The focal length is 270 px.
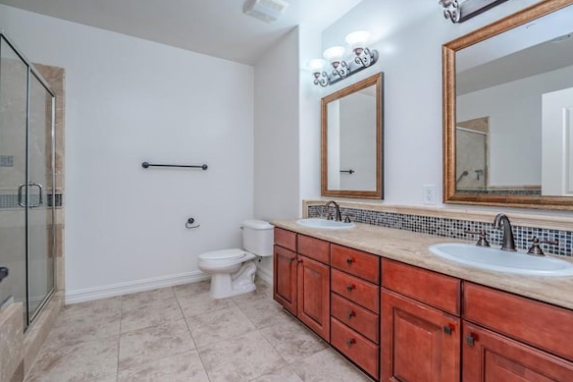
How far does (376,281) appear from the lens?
132 centimetres

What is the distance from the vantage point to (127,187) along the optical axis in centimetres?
263

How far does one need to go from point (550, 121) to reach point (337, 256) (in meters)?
1.18

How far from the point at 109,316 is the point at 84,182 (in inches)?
47.0

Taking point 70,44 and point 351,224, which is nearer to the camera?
point 351,224

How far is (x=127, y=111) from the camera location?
8.55 ft

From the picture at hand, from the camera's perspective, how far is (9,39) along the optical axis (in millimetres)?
1707

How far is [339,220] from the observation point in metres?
2.17

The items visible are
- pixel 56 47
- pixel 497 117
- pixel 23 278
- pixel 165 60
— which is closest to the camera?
pixel 497 117

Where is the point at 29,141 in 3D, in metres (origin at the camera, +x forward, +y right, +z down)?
(2.08, -1.98, -0.38)

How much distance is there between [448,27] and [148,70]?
103 inches

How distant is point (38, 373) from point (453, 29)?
3043mm

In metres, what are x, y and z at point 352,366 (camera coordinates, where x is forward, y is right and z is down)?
(1.56, 0.38, 1.01)

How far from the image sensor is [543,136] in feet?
3.99

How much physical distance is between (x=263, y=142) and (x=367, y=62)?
142cm

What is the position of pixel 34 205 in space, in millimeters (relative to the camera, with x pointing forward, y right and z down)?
(2097, -1951, 113)

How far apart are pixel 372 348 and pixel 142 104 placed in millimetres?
2804

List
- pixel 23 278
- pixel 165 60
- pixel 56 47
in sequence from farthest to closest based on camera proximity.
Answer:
pixel 165 60 → pixel 56 47 → pixel 23 278

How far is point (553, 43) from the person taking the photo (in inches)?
46.7

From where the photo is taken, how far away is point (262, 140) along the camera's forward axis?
307 cm

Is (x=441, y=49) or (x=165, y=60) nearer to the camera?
(x=441, y=49)

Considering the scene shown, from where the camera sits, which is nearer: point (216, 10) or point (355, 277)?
point (355, 277)

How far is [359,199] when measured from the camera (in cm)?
213
